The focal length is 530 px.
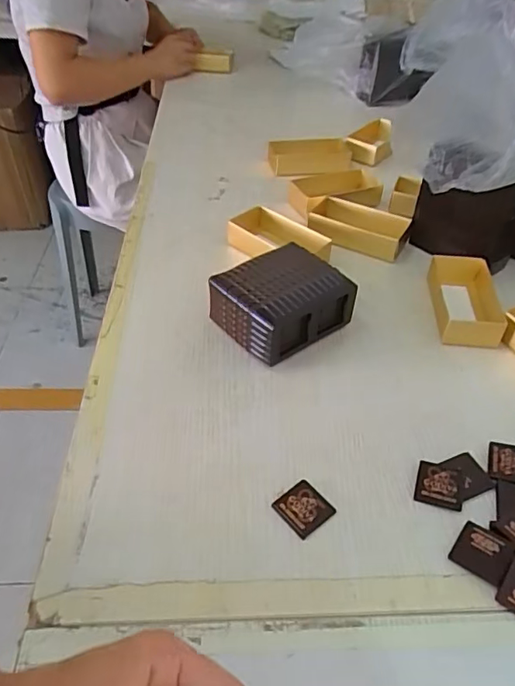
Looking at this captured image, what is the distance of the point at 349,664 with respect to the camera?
304mm

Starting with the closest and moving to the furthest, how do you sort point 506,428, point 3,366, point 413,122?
1. point 506,428
2. point 413,122
3. point 3,366

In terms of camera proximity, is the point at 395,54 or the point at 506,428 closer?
the point at 506,428

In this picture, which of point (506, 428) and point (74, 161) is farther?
point (74, 161)

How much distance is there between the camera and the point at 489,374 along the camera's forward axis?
1.604 ft

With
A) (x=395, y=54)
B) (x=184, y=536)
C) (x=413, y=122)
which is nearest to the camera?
(x=184, y=536)

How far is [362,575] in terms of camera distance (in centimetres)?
34.4

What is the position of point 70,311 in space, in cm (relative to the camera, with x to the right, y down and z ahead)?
(-62.6, -10.6, 177.3)

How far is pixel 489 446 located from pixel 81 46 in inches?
41.59

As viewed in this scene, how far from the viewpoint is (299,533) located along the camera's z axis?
1.193 ft

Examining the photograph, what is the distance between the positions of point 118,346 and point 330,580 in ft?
0.955

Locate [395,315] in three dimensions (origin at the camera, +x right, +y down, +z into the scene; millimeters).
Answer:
(146, -29, 554)

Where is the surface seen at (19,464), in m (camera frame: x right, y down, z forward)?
(-0.600, 0.307, 1.319)

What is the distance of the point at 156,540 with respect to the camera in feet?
1.184

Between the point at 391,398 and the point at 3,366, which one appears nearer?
the point at 391,398

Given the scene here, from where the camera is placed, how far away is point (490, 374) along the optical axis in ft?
1.603

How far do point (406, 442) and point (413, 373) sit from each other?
8.3cm

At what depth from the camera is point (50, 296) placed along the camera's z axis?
185.0 centimetres

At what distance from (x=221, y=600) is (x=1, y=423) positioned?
124.7 centimetres

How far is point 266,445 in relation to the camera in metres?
0.423

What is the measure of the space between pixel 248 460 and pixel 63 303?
155.9 centimetres

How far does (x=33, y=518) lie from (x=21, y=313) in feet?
2.691

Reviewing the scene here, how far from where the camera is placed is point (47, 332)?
170.0 centimetres
